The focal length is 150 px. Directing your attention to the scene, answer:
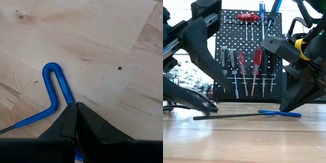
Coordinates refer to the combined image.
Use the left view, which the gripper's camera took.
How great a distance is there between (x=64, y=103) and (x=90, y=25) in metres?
0.054

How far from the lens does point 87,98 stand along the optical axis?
89 millimetres

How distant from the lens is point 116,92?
8.9cm

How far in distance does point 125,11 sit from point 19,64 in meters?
0.079

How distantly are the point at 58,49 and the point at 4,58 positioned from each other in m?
0.042

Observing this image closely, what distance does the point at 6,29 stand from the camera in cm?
10.4

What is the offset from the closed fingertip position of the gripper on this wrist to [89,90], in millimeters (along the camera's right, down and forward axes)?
(8, -13, -19)

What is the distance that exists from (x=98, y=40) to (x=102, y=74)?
2.2 cm

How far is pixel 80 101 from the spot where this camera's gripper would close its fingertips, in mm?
21

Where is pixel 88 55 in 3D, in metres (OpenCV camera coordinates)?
(0.004, -0.016, 0.094)

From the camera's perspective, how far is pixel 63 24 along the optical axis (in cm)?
10.0

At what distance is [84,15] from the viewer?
9.9 centimetres

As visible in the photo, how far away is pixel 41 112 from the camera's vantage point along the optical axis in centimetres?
8.9

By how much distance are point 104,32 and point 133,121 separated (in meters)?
0.057

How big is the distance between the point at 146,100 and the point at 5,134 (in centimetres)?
9.1

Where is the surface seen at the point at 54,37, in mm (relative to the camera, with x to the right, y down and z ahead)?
(-19, -30, 99)

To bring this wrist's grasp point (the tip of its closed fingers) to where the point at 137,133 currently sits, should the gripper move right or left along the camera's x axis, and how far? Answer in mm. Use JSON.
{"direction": "right", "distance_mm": 35}

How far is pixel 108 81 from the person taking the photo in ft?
0.296

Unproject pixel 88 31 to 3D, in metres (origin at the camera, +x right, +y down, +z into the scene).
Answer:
(0.004, -0.033, 0.097)

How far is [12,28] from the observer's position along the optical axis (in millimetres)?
104

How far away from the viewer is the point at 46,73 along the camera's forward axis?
0.094 metres
